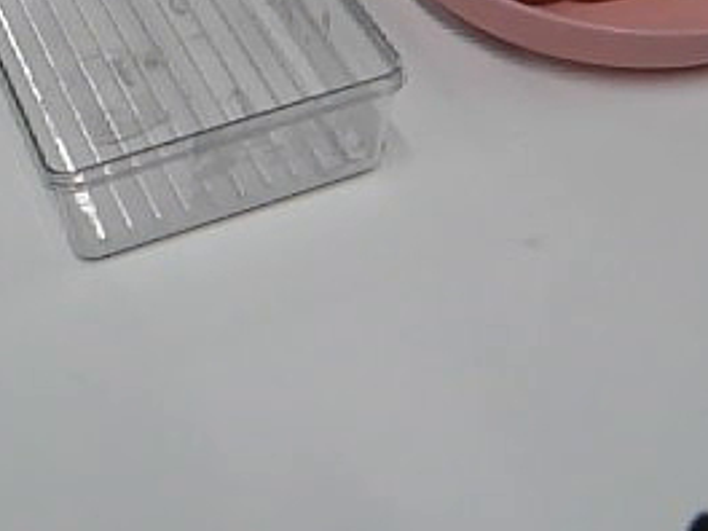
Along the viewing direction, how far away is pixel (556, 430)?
Looks like 42.8 cm.
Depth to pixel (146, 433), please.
Maybe 42.1 cm.
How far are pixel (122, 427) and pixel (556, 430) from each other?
Estimated: 13.9 cm.
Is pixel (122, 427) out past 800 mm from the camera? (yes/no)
No.
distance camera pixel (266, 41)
Somewhere near 54.8 cm.
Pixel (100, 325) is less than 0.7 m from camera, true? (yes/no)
Yes.
